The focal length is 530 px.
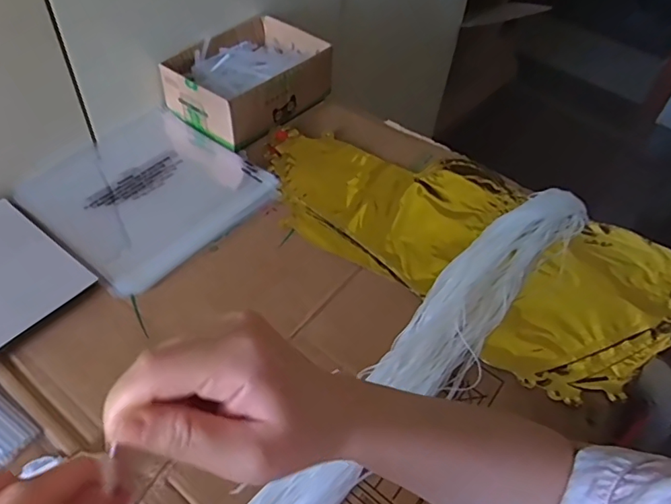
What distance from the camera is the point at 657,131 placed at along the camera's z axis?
91.16 inches

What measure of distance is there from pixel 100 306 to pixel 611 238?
0.539 m

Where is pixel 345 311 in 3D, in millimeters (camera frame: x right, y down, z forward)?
(9, 55, 495)

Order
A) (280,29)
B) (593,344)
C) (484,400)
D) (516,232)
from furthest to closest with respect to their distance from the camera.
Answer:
(280,29) → (516,232) → (593,344) → (484,400)

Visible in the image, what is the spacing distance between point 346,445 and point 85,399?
10.74 inches

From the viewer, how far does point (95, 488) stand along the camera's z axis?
0.637ft

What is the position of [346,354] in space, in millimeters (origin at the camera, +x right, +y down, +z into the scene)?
(9, 90, 470)

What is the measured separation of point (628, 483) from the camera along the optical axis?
311 millimetres

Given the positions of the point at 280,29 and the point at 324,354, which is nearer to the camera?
the point at 324,354

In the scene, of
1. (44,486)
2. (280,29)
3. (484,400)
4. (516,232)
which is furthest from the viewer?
(280,29)

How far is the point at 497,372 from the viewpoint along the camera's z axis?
0.475 meters

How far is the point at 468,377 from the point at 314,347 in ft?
0.447

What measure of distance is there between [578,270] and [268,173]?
1.148 ft

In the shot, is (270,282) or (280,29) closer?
(270,282)

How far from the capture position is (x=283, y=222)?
0.572 metres

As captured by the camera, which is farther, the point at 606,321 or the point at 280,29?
the point at 280,29

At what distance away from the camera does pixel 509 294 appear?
20.46 inches

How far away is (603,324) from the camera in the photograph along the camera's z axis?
52.9 cm

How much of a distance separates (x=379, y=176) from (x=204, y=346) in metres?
0.470

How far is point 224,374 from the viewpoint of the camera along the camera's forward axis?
199 mm

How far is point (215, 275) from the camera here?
50.8cm

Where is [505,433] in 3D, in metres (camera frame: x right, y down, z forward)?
(0.107, 0.114, 0.340)

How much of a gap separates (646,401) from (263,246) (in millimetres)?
580
